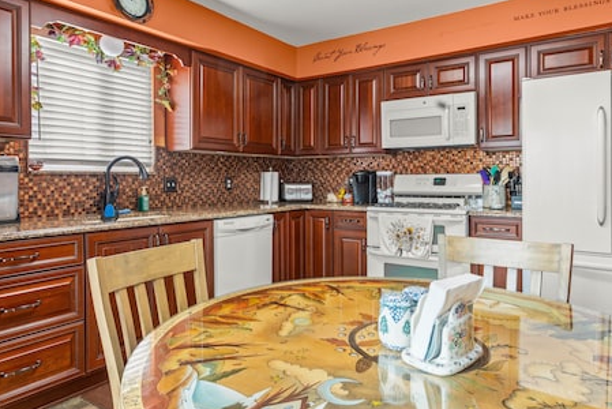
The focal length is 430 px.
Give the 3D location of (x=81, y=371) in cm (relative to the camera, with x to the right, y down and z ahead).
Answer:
(-122, 90, 231)

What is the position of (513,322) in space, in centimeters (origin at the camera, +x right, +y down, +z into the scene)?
(54, 31, 117)

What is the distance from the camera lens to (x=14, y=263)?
2.00 meters

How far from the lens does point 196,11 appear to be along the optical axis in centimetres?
317

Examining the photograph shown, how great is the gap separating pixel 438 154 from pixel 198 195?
7.04 ft

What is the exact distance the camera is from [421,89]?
3.71 m

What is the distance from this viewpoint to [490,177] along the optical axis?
349 centimetres

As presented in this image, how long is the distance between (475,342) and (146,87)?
3.09 metres

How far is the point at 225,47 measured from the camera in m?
3.45

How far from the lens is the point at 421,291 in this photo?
107cm

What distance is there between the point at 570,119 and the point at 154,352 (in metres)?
2.68

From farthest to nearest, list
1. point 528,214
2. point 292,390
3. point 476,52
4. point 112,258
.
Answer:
point 476,52
point 528,214
point 112,258
point 292,390

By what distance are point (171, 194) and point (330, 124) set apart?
1.67m

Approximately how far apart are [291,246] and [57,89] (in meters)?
2.17

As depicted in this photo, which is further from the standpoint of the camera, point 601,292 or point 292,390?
point 601,292

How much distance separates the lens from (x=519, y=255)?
5.38ft

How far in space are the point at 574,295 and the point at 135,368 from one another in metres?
2.61

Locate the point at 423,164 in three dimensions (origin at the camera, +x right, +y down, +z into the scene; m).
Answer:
(1.05, -0.37, 3.93)

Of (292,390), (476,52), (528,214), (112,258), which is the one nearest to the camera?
(292,390)

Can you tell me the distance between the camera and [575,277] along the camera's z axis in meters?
2.62

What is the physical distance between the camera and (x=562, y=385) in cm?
81

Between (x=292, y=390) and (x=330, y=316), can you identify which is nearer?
(x=292, y=390)
